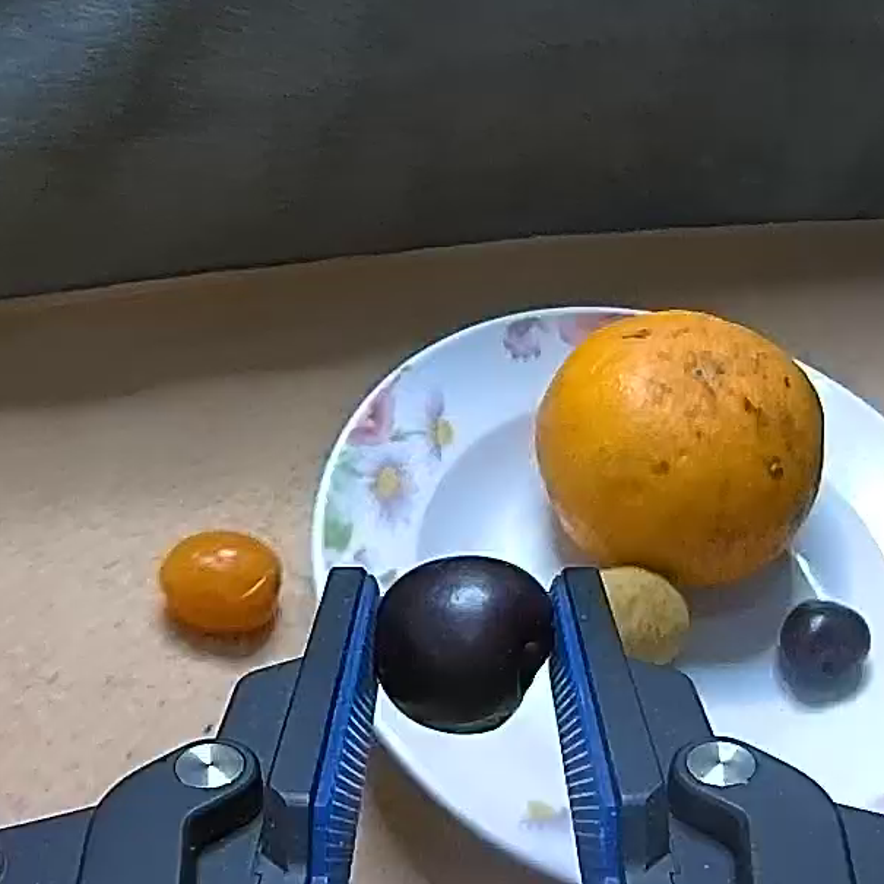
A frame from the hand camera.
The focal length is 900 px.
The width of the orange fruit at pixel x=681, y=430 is 7 centimetres.
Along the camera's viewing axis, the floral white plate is 22 centimetres out.
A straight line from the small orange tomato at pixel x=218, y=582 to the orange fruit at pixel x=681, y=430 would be 11 centimetres long.
